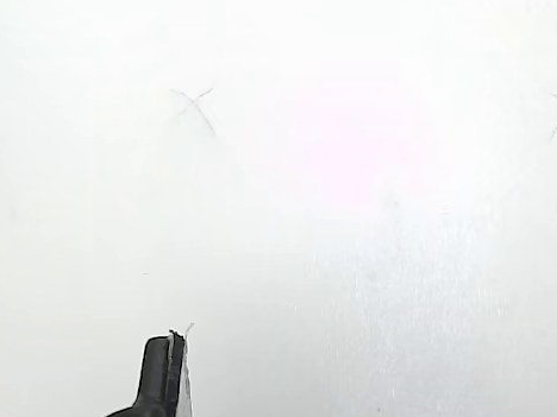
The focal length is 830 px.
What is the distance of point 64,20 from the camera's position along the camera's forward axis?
8.94 inches

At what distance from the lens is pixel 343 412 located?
0.19 metres

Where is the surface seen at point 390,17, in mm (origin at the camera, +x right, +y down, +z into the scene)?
(32, -55, 228)

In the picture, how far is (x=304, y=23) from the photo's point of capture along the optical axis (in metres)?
0.23

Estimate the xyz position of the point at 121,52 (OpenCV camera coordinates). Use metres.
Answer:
(-0.044, -0.044, 0.223)

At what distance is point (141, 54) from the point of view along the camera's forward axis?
0.731 ft

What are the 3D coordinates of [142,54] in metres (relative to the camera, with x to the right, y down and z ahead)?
(-0.038, -0.043, 0.223)

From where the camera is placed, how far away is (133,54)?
223 millimetres

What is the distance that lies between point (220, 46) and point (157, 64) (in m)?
0.02

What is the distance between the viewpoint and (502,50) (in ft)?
0.74

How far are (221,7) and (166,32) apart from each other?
1.8 centimetres

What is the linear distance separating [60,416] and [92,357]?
1.7cm

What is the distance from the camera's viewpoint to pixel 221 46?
0.733ft

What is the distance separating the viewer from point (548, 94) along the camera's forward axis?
0.22m

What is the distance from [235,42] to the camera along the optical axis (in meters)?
0.22
